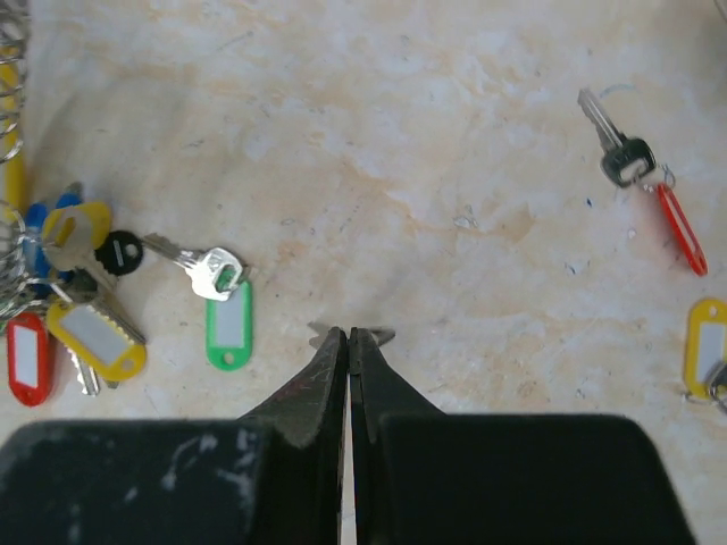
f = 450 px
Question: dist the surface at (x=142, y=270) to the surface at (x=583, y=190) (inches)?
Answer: It's about 8.7 inches.

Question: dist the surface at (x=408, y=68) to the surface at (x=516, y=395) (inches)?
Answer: It's about 6.7 inches.

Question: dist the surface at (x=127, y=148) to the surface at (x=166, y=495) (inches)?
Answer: It's about 9.1 inches.

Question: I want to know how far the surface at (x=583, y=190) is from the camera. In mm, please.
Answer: Estimated at 219 millimetres.

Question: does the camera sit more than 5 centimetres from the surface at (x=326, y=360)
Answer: yep

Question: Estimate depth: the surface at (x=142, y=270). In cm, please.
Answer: Close to 21.9 centimetres.

